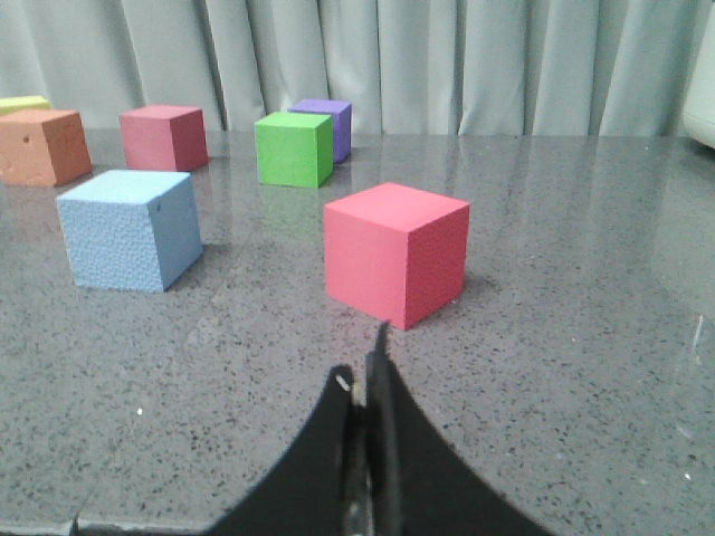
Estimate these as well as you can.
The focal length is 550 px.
please estimate depth for the spot at (x=654, y=288)
Give it in millimeters.

348

How far does the camera sit from the spot at (x=561, y=58) (millimeters)?

697

Which is nearer in depth, the spot at (x=353, y=297) or the spot at (x=68, y=168)?

spot at (x=353, y=297)

How far off is the spot at (x=196, y=30) from whoever took this picture (millimeters)?

712

